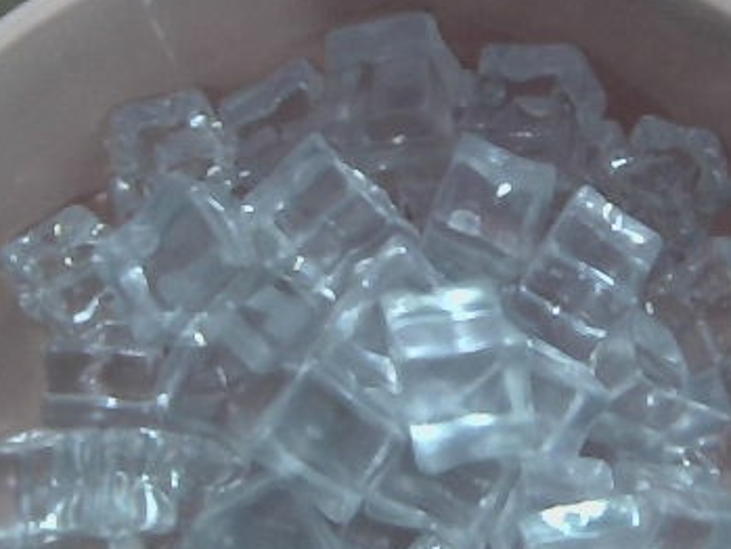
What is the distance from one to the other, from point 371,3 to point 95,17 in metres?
0.051

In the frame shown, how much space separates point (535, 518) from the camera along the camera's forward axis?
0.175 meters

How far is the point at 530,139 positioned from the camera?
18.6 cm

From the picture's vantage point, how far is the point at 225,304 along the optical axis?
190mm

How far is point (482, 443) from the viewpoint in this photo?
0.161 m

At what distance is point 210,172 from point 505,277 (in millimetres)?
61

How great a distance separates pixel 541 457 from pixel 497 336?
0.039 meters

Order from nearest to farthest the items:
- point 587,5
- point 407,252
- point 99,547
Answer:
point 587,5 → point 407,252 → point 99,547

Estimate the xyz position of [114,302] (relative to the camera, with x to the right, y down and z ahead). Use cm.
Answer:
(-4.8, 0.5, 19.3)

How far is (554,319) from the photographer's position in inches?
7.32

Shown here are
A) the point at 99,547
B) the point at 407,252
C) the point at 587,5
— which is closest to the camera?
the point at 587,5

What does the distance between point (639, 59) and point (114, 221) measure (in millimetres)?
106

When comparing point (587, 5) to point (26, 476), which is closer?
point (587, 5)

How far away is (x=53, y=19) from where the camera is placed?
142 mm

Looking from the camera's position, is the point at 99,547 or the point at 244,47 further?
the point at 99,547

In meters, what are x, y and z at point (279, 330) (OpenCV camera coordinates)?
(-0.016, 0.011, 0.192)

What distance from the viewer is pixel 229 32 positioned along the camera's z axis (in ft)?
0.568

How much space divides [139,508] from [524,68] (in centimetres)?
11.4

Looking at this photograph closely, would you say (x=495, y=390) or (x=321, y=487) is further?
(x=321, y=487)

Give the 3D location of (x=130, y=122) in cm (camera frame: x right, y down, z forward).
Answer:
(-4.5, -2.9, 18.9)

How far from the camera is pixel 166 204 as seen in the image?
0.183 meters

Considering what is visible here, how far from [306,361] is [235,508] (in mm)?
32

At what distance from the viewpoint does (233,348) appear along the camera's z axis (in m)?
0.194
